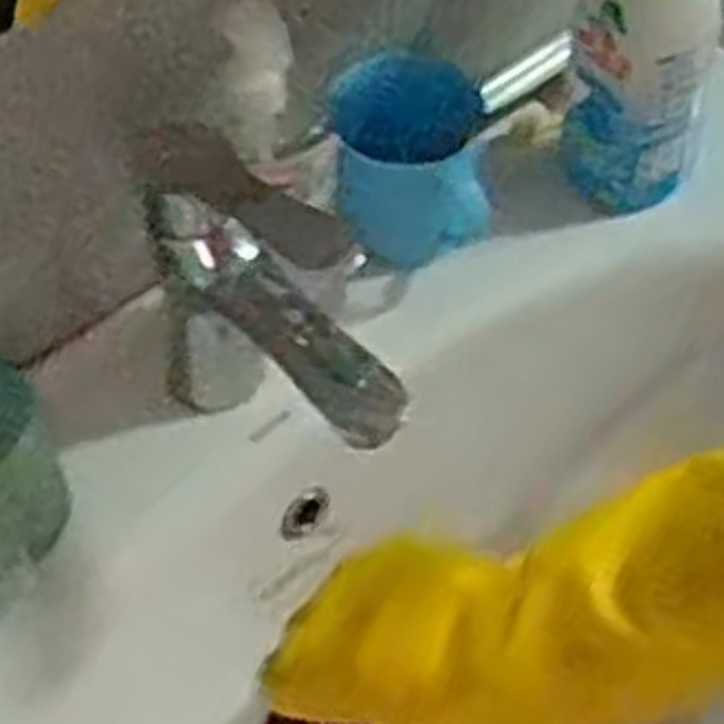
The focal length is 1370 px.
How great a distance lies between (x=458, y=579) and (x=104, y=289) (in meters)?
0.30

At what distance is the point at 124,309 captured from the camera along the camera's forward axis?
735 mm

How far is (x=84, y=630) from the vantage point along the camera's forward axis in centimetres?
68.5

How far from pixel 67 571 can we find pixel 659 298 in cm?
36.8

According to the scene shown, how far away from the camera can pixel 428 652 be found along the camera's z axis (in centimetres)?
50.6

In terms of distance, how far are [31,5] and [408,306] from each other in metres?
0.26

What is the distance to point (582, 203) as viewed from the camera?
77.9 cm

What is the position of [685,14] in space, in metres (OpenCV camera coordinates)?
(0.163, -0.175, 0.685)

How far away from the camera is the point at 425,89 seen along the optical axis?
2.361 ft

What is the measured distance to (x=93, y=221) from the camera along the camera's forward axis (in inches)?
28.33

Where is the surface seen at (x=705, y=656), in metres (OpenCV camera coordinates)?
(0.113, 0.097, 0.463)

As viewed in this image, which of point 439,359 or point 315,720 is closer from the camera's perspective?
point 315,720

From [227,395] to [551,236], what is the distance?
208 millimetres

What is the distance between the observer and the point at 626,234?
0.78m

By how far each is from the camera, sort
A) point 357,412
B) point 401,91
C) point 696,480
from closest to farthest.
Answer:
point 696,480 < point 357,412 < point 401,91

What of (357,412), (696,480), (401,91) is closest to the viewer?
(696,480)

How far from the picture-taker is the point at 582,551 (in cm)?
49.4

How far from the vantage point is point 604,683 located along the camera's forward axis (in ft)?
1.57

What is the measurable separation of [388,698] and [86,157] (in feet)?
1.11

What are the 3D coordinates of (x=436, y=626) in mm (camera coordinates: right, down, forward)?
(27, 96, 510)

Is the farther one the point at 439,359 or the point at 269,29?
the point at 439,359

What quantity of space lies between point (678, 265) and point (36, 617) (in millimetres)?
407

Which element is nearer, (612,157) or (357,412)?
(357,412)
